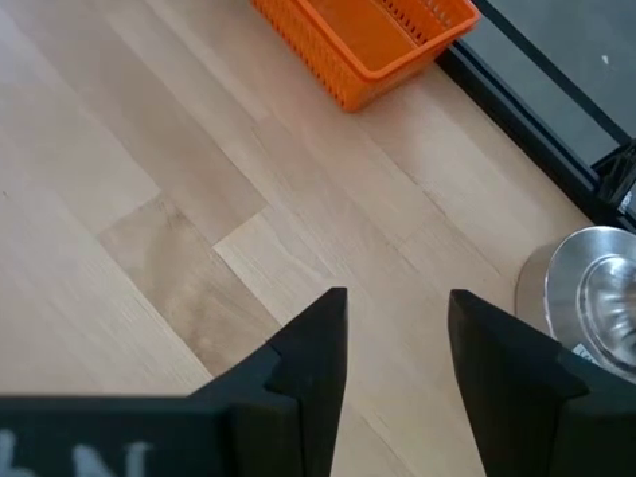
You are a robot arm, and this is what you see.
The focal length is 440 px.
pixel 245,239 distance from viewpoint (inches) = 11.3
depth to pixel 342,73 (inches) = 11.8
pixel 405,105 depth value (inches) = 13.8
